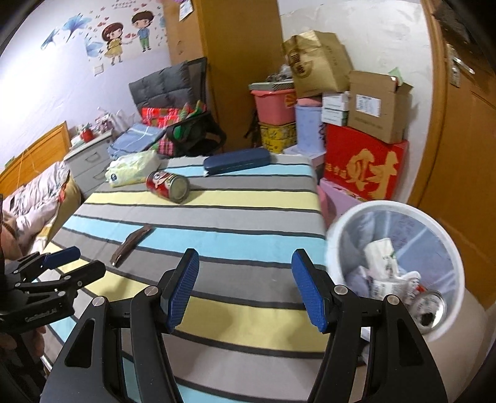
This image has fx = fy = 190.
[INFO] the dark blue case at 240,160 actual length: 14 centimetres
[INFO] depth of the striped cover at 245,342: 15 centimetres
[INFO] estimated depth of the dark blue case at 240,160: 39 centimetres
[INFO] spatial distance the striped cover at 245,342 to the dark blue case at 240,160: 33 centimetres
